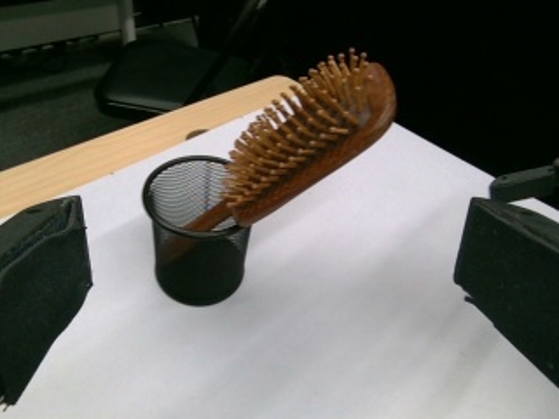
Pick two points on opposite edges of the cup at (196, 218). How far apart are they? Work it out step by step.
True size ≈ 12.9 cm
Endpoints: (186, 158), (212, 304)
Size in pixels = √((212 − 186)² + (304 − 158)²) = 148 px
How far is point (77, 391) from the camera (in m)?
0.274
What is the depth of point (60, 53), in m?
1.905
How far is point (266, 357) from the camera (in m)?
0.307
